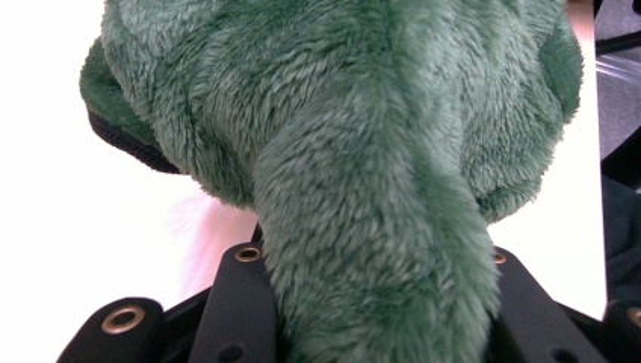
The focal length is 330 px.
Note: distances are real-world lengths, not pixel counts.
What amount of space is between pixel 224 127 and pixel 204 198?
0.418ft

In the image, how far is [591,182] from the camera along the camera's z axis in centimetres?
22.0

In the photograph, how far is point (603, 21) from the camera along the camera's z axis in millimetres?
1234

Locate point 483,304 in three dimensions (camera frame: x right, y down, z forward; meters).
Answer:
(0.029, 0.022, 0.059)

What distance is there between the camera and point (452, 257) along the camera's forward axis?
59mm

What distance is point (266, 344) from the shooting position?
5.5cm

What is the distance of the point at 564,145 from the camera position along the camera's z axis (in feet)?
0.75

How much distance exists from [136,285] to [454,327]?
16.7cm

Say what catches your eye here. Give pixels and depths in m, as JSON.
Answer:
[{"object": "plush toy", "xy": [362, 188], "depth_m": 0.061}]

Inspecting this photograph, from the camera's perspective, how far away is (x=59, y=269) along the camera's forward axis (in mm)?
169

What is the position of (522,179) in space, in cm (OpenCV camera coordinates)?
(5.5, -0.1, 9.0)

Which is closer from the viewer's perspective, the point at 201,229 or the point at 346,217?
the point at 346,217

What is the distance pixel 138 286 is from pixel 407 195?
0.16 metres

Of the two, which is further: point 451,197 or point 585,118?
point 585,118

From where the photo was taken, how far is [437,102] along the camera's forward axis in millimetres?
66

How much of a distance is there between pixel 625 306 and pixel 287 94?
0.260 feet

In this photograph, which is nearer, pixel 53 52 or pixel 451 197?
pixel 451 197

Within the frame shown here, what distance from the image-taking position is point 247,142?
73 mm
